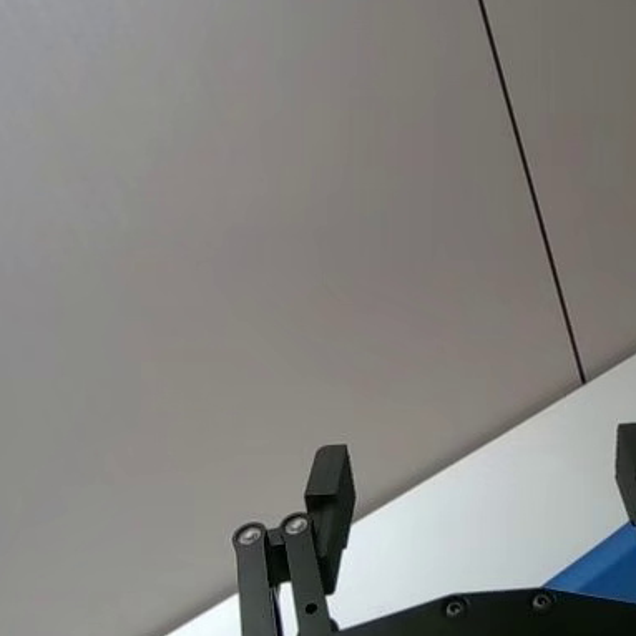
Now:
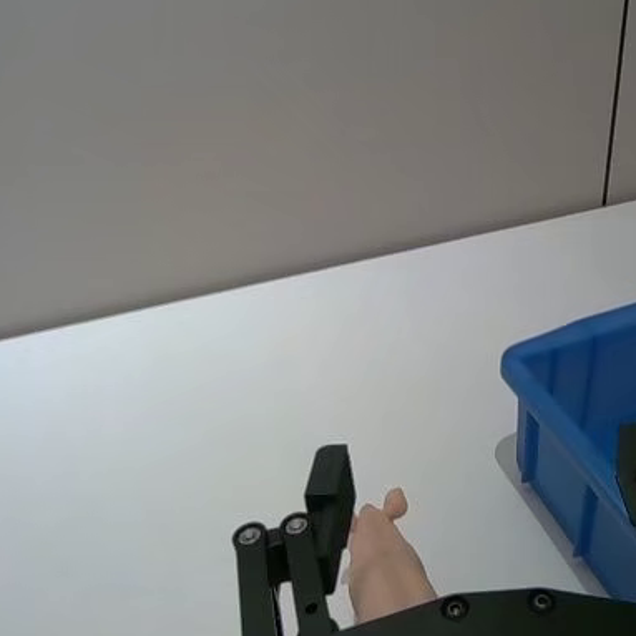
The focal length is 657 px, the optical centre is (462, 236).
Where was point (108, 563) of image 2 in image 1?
out of view
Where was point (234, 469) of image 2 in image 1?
out of view
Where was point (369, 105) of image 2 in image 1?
[318, 376]
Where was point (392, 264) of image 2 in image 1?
[383, 521]
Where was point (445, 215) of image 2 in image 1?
[427, 447]
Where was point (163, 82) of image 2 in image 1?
[115, 426]
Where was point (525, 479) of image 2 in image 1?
out of view
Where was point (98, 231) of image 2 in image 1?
[85, 585]
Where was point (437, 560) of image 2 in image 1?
out of view
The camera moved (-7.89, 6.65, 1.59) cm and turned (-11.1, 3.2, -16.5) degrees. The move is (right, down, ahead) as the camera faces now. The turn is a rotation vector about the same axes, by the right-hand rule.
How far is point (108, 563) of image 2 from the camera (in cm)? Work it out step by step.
Same point in image 1: out of view, so can't triangulate
Depth by eye ≈ 28.5 cm
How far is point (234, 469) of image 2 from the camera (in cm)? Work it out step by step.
Same point in image 1: out of view, so can't triangulate
Depth by eye ≈ 33.2 cm
